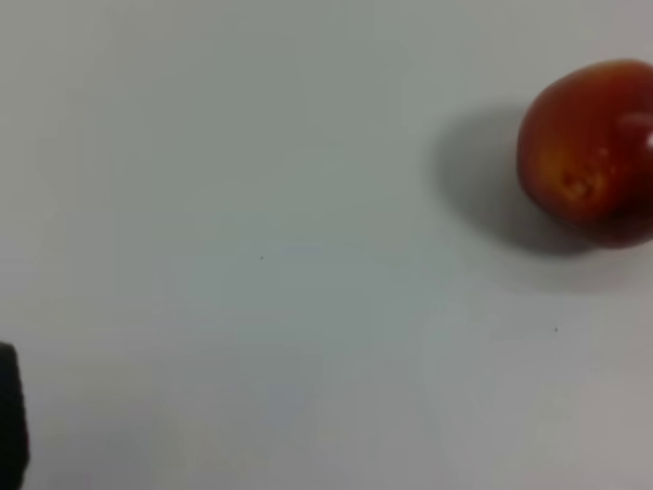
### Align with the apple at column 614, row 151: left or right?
From what I can see, right.

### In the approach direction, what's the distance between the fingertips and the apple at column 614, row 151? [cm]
18.7 centimetres in the pointing direction.

